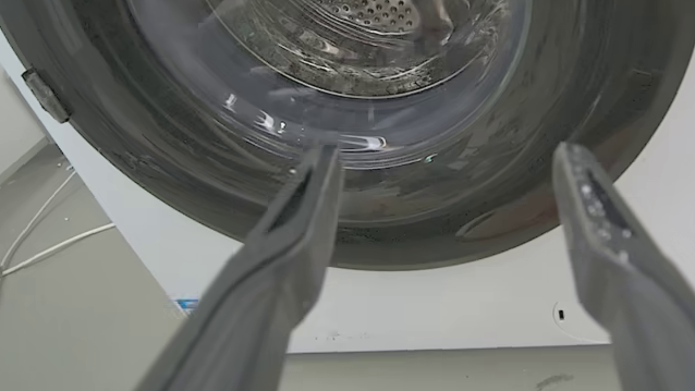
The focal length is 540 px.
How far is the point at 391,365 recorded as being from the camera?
0.73 metres

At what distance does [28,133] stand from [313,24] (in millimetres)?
1232

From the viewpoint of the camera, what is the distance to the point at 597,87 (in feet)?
1.10

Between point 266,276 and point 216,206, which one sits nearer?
point 266,276

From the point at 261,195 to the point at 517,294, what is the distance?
0.961 feet

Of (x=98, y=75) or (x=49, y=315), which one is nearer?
(x=98, y=75)

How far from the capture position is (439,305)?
0.62 meters

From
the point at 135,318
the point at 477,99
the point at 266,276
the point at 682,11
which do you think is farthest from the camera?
the point at 135,318

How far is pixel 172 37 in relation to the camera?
0.46 meters

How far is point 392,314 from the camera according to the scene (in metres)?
0.65

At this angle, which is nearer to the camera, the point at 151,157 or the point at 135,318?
the point at 151,157

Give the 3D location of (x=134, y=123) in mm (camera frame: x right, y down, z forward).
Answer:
(-179, -63, 484)

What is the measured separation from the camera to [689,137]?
0.39 meters

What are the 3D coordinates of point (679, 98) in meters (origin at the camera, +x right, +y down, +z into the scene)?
(0.253, -0.073, 0.371)

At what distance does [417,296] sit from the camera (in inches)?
24.21

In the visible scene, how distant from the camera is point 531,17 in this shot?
341 millimetres

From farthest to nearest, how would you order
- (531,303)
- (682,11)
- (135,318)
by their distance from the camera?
(135,318) > (531,303) > (682,11)

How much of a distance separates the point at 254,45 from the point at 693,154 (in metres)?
0.39

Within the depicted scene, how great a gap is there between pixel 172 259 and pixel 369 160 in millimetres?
303

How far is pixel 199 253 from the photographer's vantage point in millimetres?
638

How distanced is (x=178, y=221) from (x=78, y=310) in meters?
0.55

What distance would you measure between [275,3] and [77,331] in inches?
30.09

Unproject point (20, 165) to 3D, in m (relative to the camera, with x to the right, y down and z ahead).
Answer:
(-0.798, -0.083, 1.445)
